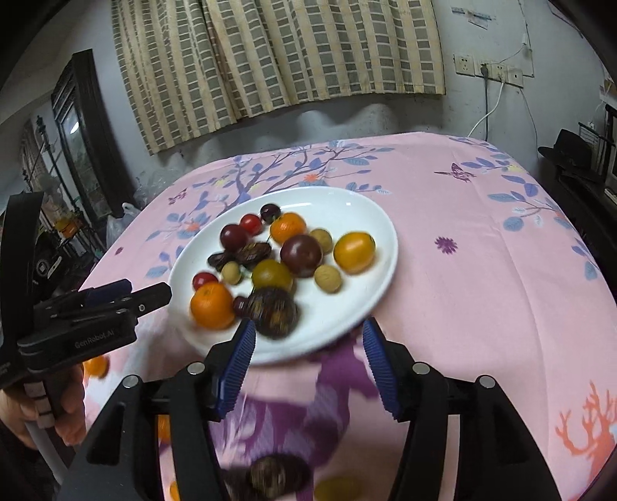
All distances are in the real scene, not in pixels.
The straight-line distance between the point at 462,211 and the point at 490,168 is 17.9 cm.
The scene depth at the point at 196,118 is 76.7 cm.
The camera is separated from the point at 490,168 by 32.0 cm.
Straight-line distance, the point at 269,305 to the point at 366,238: 10.1 cm.
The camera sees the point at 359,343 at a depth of 18.0 cm.
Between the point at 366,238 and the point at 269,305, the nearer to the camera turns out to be the point at 269,305.
